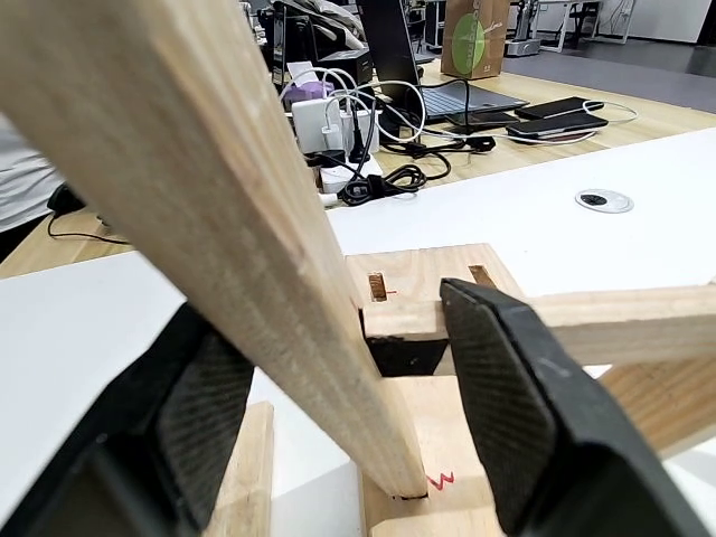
(1) What's the z-distance of pixel (642, 354) from the camera in cm?
Solution: 10.5
(2) From this vantage point, how far off is pixel (479, 501) in cm?
Solution: 15.8
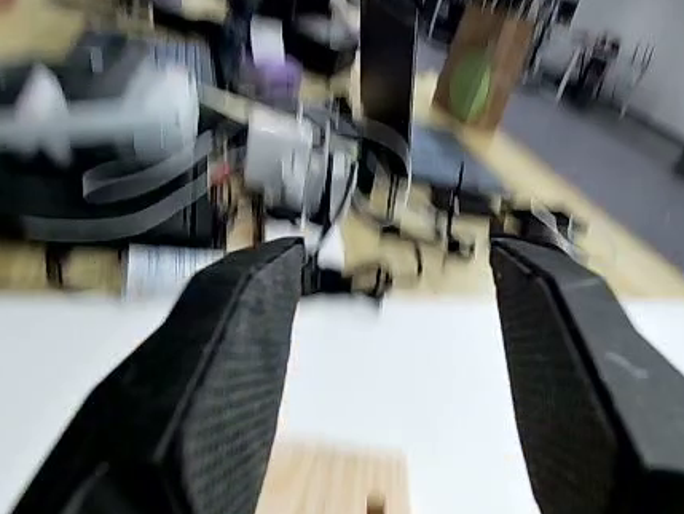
(3) What's the z-distance of pixel (600, 316) from the camera in cm?
Solution: 6.1
(4) From this vantage point, how far off is pixel (225, 326) in cm?
Solution: 6.7
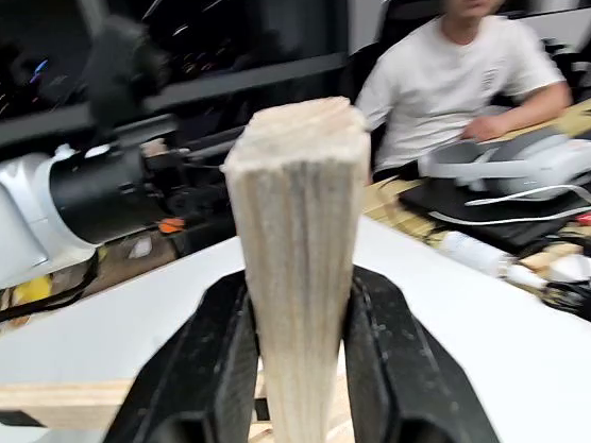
(5) What's the z-distance of pixel (506, 92) from the camera in cm?
Solution: 112.5
(6) From this vantage point, how far off is pixel (485, 353) in cm?
Solution: 34.8
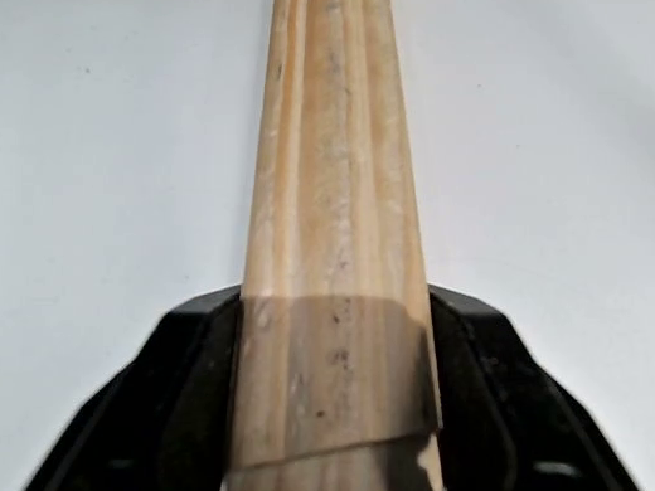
(7) What's the z-distance of pixel (415, 307) from the camera in cm?
Solution: 8.2
(8) From this vantage point, how far off is pixel (375, 95) in cm?
Solution: 10.6
